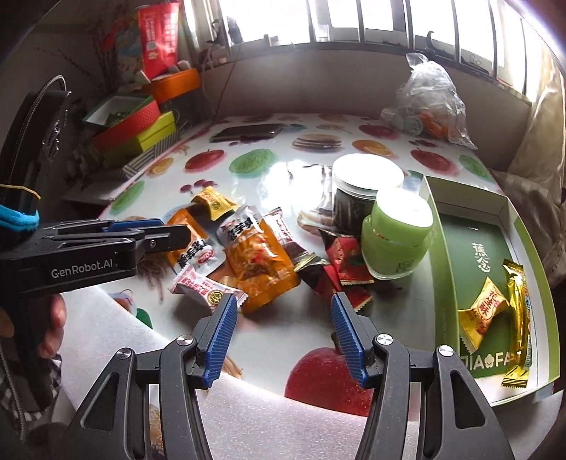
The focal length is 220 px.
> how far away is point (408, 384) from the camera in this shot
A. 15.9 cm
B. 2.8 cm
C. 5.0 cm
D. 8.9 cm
C. 5.0 cm
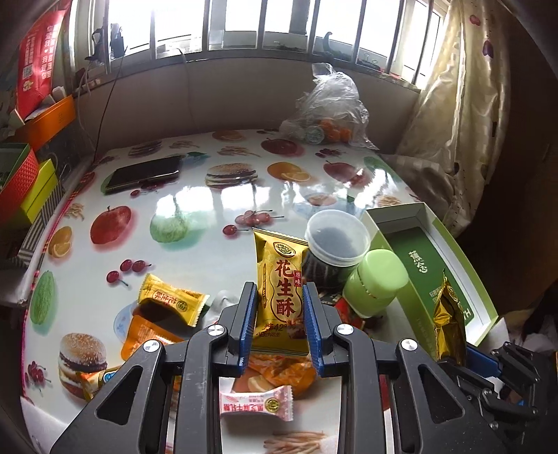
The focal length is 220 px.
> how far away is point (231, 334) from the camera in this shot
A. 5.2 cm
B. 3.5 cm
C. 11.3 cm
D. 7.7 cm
D. 7.7 cm
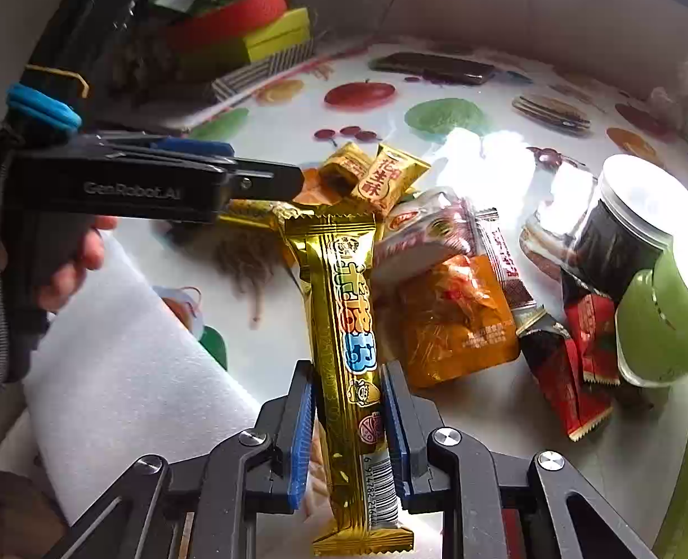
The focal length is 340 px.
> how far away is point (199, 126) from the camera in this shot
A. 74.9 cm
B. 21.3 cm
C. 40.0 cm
C. 40.0 cm
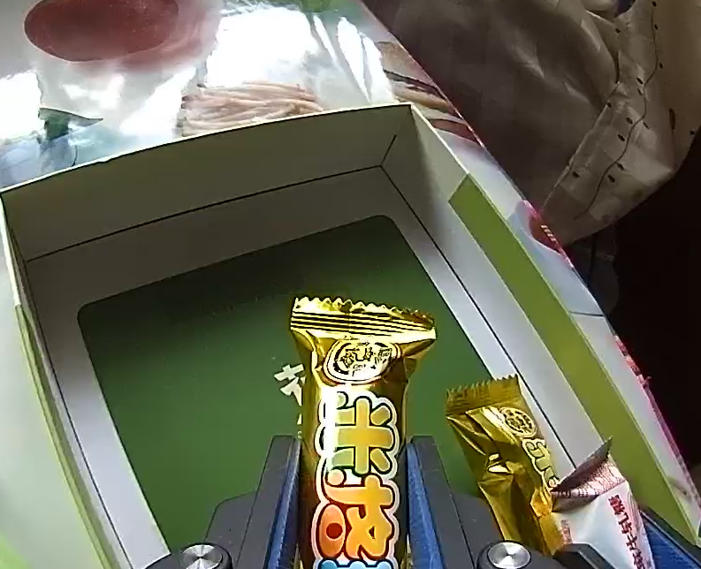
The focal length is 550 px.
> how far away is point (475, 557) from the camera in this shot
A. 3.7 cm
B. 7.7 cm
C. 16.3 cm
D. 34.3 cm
B. 7.7 cm
